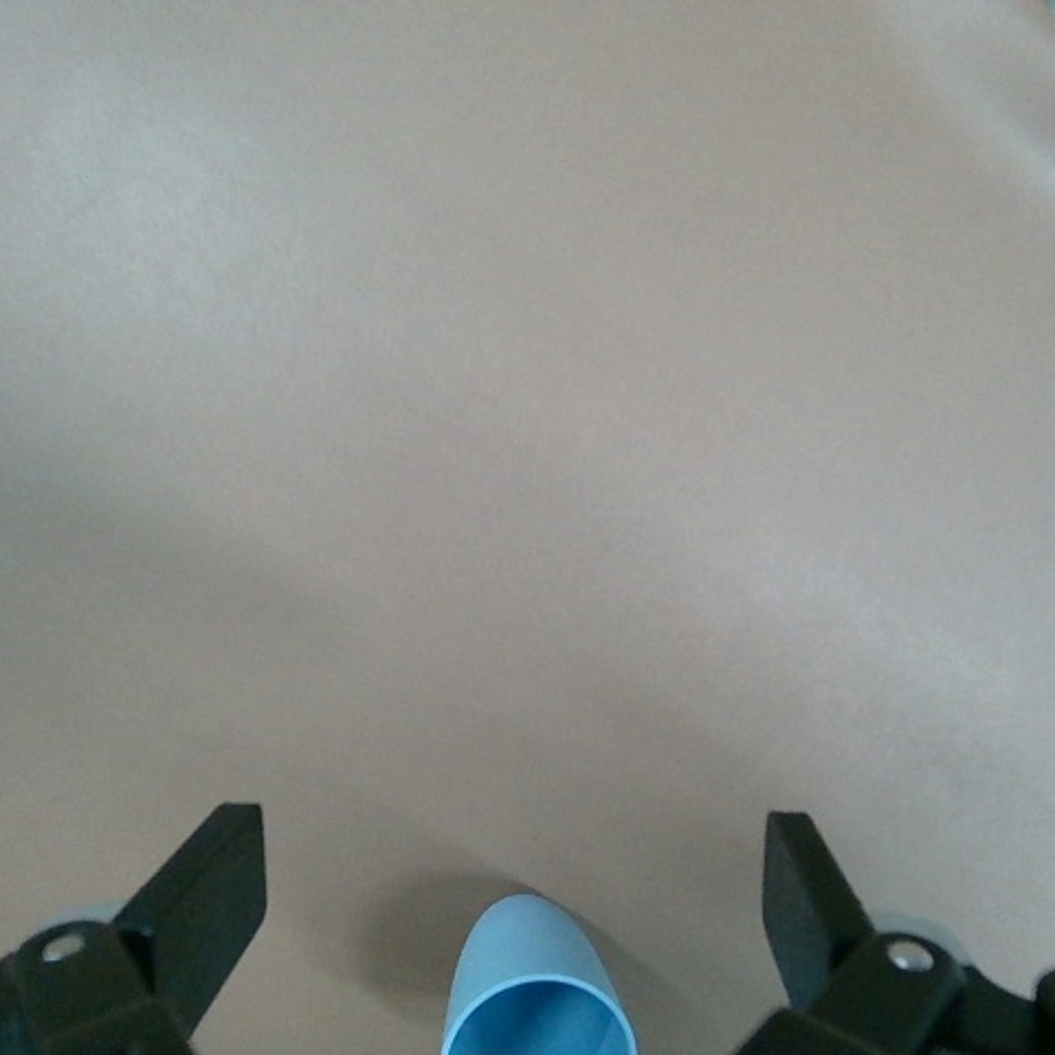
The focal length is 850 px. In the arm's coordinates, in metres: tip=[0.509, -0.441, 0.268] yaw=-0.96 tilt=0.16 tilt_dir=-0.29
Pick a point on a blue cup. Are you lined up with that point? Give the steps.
Blue cup: at (554, 1001)
Going straight down, the gripper lands at: (483, 668)
Gap right in the picture ≈ 0.030 m
Gap up in the picture ≈ -0.160 m
Picture right, in the arm's axes = (cos(yaw), sin(yaw)) = (cos(-0.96), sin(-0.96)) = (0.574, -0.819)
Picture up, in the arm's axes = (-sin(yaw), cos(yaw)) = (0.819, 0.574)
Move = gap right × picture right + gap up × picture up = 0.030 × (0.574, -0.819) + (-0.160) × (0.819, 0.574) = (-0.114, -0.116) m
Goal = tip + move = (0.509, -0.441) + (-0.114, -0.116) = (0.395, -0.557) m
Length of the move = √((-0.114)² + (-0.116)²) = 0.163 m
Lined up (within 0.02 m)? 0.163 ≥ 0.02, so no
